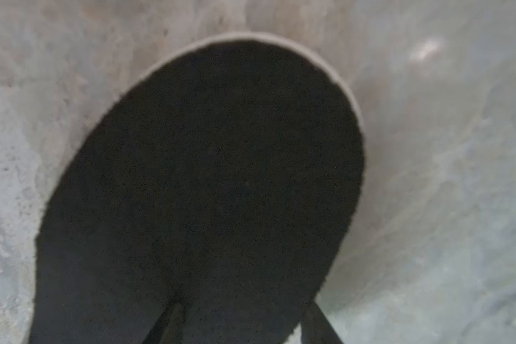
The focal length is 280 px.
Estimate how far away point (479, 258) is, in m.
0.077
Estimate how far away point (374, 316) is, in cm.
9.2
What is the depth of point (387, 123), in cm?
6.5
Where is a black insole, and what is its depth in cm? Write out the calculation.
Location: (201, 205)
Endpoints: (49, 201), (337, 248)
Span in pixels = sqrt((337 - 49)**2 + (248 - 201)**2) = 292 px
Real span ~ 8.3 cm
Distance from the camera = focal length * real span / span in pixels = 280 * 8.3 / 292 = 8.0 cm
